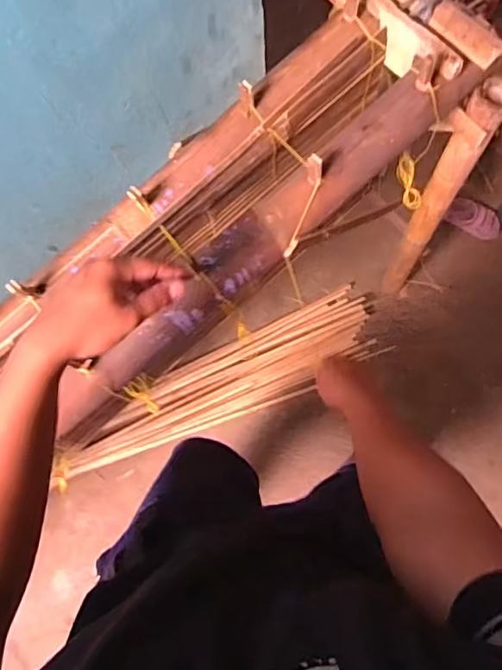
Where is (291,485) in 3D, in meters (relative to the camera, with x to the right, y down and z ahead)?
(0.119, 0.446, 1.587)

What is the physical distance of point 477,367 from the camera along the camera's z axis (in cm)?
155.4

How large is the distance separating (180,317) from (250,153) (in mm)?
230

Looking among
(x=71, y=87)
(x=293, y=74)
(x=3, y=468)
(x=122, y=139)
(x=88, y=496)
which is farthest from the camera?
(x=88, y=496)

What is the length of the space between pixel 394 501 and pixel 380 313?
1.10 m

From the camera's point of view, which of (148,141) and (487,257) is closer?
(148,141)

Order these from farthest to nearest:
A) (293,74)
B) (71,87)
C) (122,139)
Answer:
(122,139) → (71,87) → (293,74)

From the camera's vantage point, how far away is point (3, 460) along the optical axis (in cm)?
43.8

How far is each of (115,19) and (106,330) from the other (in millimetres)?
549

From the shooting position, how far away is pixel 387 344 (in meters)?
1.55

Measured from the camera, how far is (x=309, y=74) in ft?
2.33

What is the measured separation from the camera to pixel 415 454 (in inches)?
20.88

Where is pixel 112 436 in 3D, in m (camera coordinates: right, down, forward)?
(-0.388, 0.284, 1.501)

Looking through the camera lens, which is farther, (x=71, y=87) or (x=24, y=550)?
(x=71, y=87)

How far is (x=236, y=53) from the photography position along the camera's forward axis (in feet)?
3.37

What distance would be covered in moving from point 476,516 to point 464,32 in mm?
577

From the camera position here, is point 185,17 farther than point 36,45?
Yes

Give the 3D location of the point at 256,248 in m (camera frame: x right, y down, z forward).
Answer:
(0.007, -0.111, 0.683)

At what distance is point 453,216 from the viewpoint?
1557 mm

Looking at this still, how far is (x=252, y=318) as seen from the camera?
1.53 m

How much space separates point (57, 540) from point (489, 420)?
1242mm

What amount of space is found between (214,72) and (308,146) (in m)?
0.38

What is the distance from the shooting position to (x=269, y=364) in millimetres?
1555
